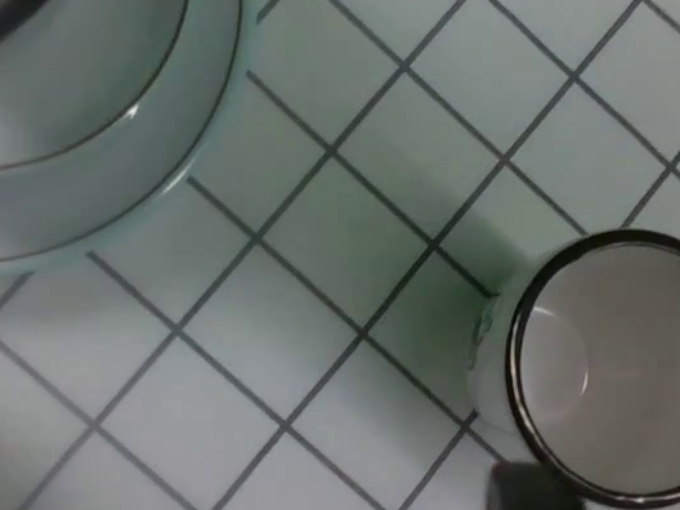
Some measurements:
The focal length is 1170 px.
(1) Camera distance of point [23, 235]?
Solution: I'd say 0.355 m.
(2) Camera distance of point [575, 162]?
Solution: I'd say 0.412 m.
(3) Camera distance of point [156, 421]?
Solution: I'd say 0.375 m.
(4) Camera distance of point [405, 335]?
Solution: I'd say 0.395 m.
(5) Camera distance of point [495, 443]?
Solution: I'd say 0.400 m.
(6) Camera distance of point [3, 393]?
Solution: I'd say 0.365 m.
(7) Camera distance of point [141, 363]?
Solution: That's 0.375 m.
